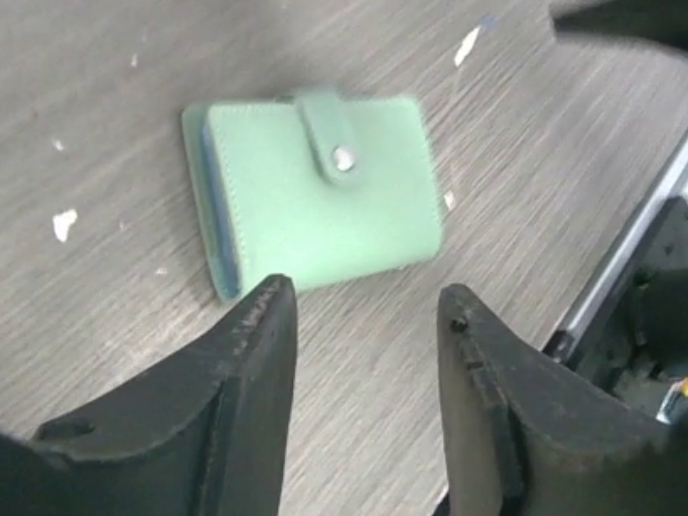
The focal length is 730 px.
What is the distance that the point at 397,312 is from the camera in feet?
1.085

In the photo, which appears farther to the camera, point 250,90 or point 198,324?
point 250,90

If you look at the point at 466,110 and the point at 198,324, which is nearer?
the point at 198,324

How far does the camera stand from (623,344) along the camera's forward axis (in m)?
0.415

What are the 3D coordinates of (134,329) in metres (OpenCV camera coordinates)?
(-0.073, 0.025, 0.259)

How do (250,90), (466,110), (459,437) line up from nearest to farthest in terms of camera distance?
1. (459,437)
2. (250,90)
3. (466,110)

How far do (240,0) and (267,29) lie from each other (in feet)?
0.053

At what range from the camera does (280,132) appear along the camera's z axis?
27.5 centimetres

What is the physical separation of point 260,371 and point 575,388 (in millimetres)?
44

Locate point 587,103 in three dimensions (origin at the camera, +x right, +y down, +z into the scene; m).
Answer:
(0.154, -0.097, 0.447)

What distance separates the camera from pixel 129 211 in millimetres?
263

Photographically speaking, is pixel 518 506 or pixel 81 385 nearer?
pixel 518 506

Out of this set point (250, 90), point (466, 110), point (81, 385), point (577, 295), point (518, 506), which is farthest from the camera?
point (577, 295)

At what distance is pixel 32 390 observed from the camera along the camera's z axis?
237mm

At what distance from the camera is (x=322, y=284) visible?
0.969 feet

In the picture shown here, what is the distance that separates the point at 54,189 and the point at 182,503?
205mm

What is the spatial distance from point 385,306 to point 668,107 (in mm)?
309

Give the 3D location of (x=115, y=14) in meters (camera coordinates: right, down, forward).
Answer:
(-0.085, -0.091, 0.270)

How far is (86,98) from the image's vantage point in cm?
25.9

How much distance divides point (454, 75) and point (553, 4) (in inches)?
4.59

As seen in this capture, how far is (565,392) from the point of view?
0.086 meters

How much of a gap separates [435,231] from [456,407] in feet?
0.693

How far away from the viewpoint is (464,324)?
11.4 centimetres
